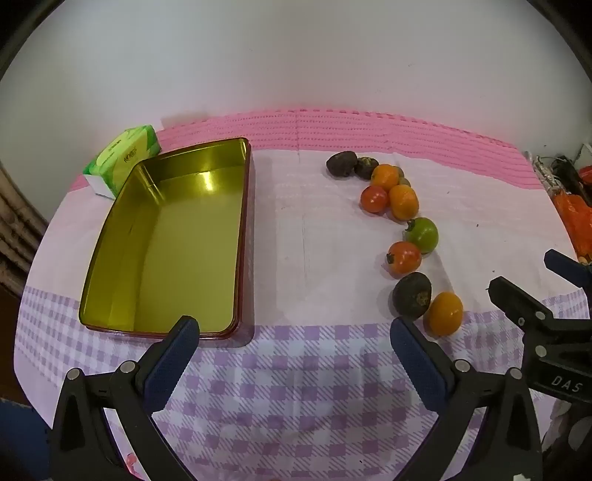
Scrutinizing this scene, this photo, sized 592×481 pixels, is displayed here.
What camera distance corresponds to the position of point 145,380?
0.06 meters

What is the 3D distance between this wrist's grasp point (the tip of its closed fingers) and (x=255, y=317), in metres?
0.08

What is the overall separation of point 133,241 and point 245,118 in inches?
11.85

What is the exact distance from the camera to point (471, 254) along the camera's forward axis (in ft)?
0.72

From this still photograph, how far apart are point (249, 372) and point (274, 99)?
0.44 m

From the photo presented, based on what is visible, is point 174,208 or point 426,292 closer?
point 426,292

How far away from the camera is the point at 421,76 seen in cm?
29.5

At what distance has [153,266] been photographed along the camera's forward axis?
8.76 inches

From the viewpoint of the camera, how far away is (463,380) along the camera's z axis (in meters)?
0.05

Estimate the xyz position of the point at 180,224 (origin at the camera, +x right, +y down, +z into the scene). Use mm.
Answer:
(-138, -32, 251)

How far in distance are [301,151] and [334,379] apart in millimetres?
294

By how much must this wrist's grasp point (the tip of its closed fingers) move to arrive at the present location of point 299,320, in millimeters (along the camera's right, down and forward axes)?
(4, 26, 63)

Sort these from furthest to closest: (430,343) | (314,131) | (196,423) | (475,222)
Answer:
(314,131)
(475,222)
(196,423)
(430,343)

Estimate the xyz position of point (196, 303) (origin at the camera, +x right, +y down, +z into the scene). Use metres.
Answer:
(-0.095, 0.051, 0.202)

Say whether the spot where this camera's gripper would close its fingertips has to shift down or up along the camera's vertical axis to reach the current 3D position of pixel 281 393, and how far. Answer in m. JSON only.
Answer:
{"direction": "down", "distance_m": 0.082}

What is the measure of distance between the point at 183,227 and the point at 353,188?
21.2cm

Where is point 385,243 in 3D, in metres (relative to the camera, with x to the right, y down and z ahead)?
(0.095, -0.008, 0.230)

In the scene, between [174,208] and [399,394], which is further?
[174,208]

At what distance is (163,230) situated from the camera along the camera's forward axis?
248 mm

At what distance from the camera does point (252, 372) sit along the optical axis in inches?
6.71

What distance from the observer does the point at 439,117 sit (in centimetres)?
36.4

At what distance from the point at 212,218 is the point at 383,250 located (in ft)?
0.64

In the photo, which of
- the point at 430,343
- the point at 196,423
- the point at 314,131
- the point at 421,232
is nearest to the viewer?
the point at 430,343

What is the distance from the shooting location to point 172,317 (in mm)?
195

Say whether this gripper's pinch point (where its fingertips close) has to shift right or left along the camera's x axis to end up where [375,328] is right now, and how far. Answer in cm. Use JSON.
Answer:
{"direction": "right", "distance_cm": 7.1}

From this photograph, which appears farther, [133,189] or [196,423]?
[133,189]

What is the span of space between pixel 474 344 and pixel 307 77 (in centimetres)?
47.3
